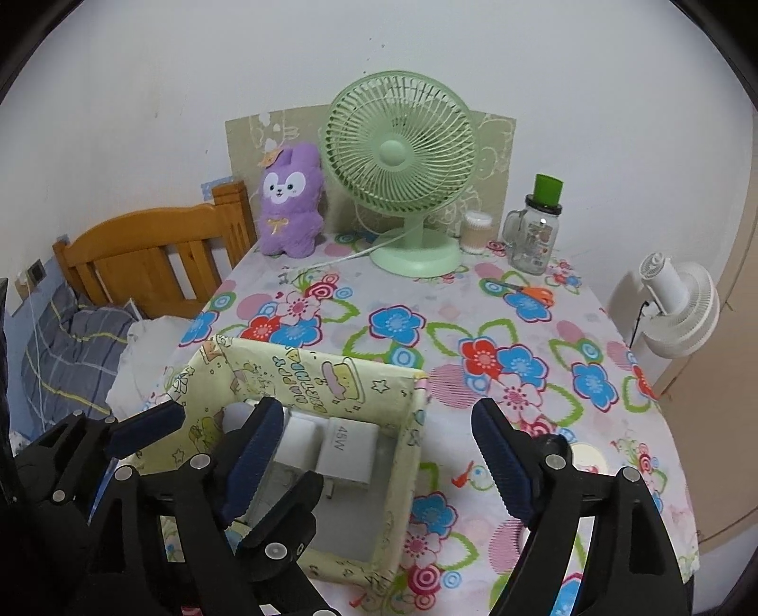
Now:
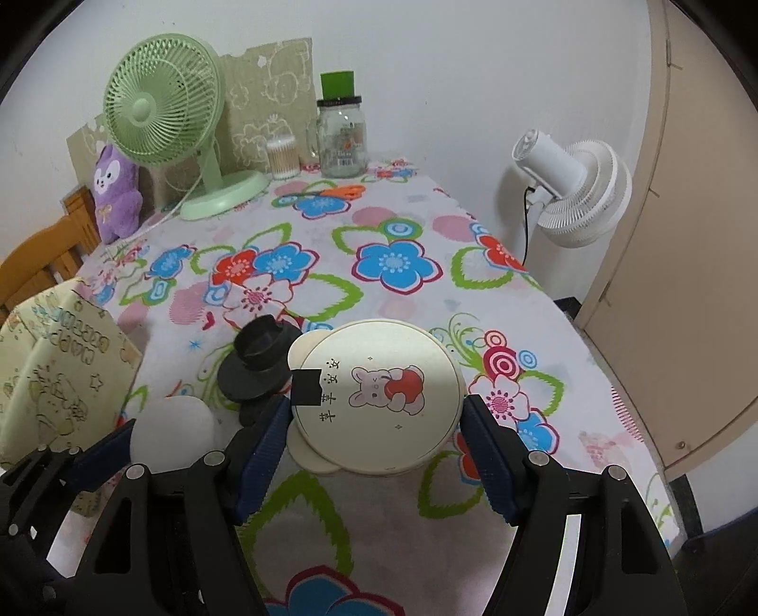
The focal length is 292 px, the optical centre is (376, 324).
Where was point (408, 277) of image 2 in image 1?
[603, 398]
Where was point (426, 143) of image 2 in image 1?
[578, 244]
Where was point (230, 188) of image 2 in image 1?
[432, 253]
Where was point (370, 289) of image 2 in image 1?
[586, 405]
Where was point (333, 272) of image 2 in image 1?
[562, 385]
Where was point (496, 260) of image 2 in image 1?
[642, 389]
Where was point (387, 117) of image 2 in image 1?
hidden
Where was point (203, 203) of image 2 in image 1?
[410, 262]
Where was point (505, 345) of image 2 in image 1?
[647, 453]
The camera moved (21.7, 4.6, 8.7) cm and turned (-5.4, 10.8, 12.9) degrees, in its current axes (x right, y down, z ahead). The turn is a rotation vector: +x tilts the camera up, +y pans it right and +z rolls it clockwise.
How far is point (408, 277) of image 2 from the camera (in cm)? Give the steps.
Match in image 1: (603, 398)
Lens distortion: too large to triangulate
Depth by eye ~ 25.1 cm
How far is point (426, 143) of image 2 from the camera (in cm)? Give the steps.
Match in image 1: (578, 244)
Lens distortion: too large to triangulate
Depth by eye ~ 55.0 cm
